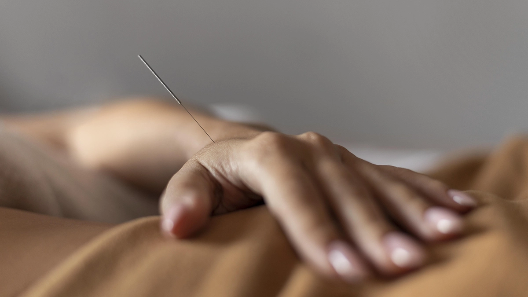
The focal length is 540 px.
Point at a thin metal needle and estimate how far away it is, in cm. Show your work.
Pixel: (172, 94)
Edges: (139, 55), (214, 142)
Apparent size = √((214 - 139)² + (142 - 55)²) = 115 px
True size ≈ 4.2 cm
Distance from the camera = focal length × true size / apparent size = 540 × 4.2 / 115 = 19.7 cm
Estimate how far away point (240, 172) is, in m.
0.168
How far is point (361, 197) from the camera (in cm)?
15.3
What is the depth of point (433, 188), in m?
0.162
